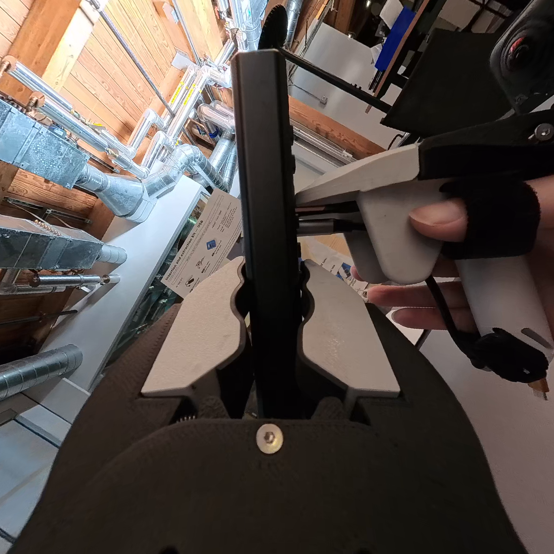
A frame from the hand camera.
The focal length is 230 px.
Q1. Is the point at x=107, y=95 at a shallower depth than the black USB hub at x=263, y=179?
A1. no

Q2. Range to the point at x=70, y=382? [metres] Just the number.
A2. 2.767

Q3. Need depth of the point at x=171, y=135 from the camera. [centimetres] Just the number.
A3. 256.1

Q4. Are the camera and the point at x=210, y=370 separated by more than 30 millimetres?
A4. yes

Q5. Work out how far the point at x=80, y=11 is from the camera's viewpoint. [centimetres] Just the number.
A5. 162.4

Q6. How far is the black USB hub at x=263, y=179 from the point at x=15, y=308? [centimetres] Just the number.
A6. 396.8

